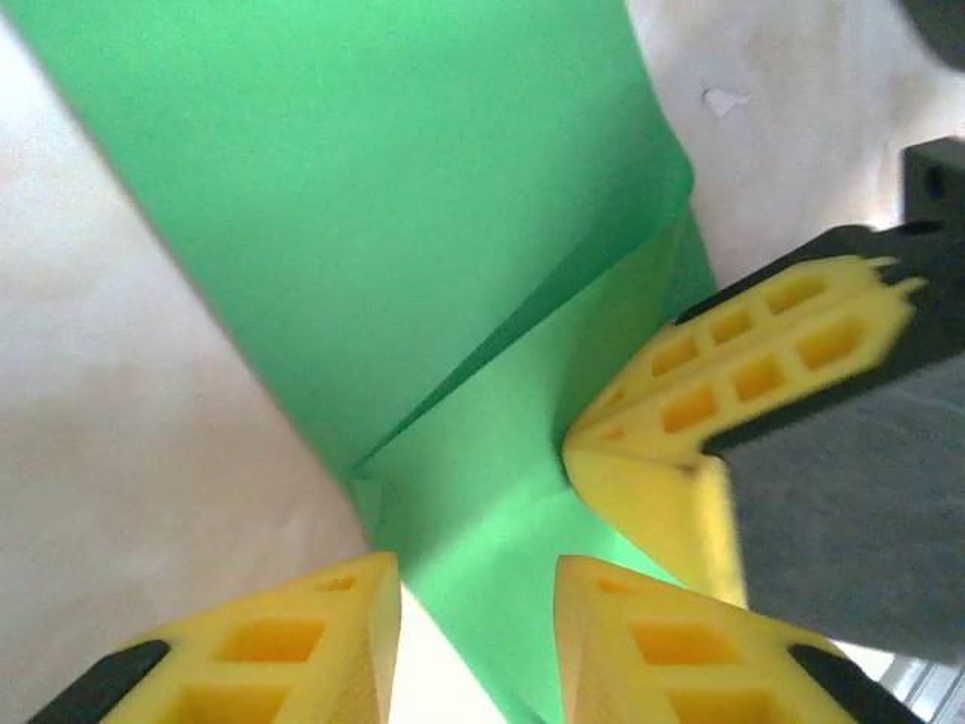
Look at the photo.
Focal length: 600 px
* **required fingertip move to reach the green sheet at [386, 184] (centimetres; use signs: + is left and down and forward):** [1.5, -5.6, 3.1]
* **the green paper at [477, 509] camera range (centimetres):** 11.4
